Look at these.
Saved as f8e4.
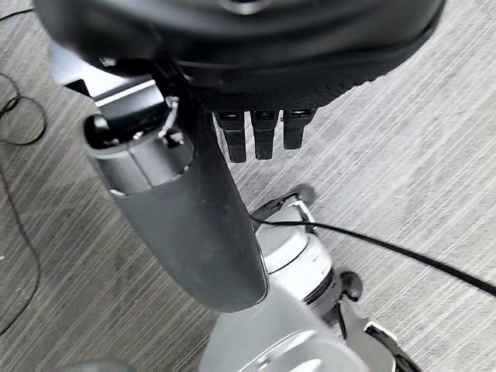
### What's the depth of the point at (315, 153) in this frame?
57.3 cm

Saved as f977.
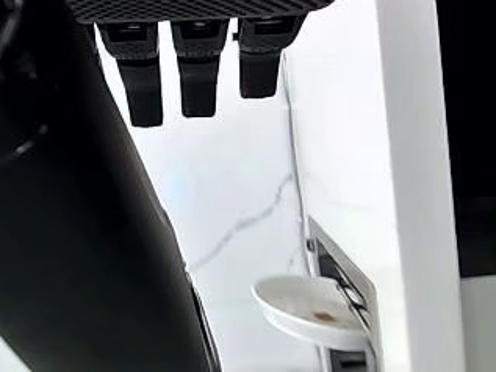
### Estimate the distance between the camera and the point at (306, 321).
54.3 cm

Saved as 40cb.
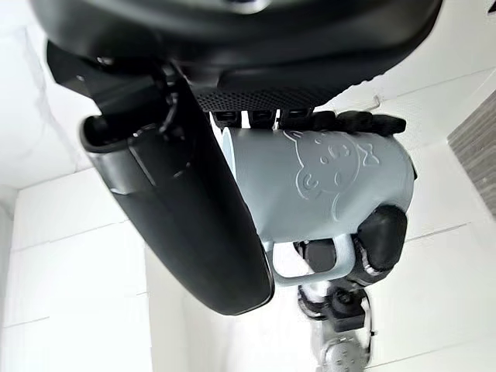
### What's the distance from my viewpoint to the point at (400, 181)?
14.3 cm

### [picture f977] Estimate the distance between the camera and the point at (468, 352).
37.8 cm

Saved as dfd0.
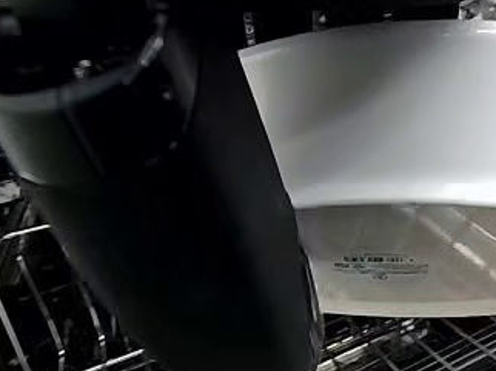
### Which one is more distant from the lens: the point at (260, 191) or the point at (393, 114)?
The point at (393, 114)

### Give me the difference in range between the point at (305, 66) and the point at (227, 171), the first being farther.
4.3 cm

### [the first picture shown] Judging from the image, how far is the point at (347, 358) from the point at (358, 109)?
54.3 cm

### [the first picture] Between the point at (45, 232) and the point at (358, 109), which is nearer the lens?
The point at (358, 109)

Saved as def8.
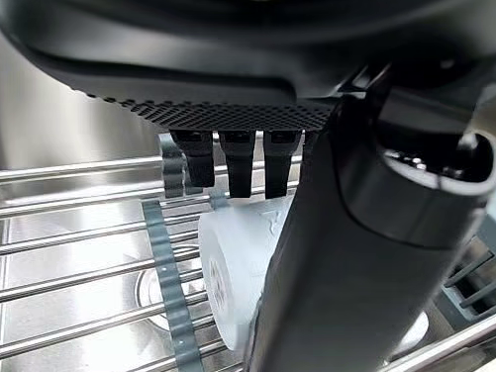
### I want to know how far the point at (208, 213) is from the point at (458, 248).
11.3 cm

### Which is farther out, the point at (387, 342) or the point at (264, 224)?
The point at (264, 224)

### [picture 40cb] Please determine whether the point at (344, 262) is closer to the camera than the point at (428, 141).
Yes

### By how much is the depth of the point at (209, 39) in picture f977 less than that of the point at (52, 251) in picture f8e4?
53.0 cm

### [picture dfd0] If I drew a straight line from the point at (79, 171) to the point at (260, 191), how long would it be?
2.6 cm

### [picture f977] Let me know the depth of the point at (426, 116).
37.2 cm

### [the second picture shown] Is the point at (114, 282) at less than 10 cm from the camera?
Yes

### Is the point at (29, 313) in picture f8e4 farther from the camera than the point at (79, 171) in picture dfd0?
Yes

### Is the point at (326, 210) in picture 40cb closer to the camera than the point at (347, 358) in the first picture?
Yes

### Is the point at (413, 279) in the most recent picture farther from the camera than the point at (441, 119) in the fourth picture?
No

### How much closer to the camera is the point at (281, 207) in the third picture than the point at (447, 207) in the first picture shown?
41.9 cm

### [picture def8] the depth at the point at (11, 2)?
5.0 cm

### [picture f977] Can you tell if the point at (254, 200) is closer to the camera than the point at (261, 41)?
No

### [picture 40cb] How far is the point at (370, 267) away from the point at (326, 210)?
5.9 cm

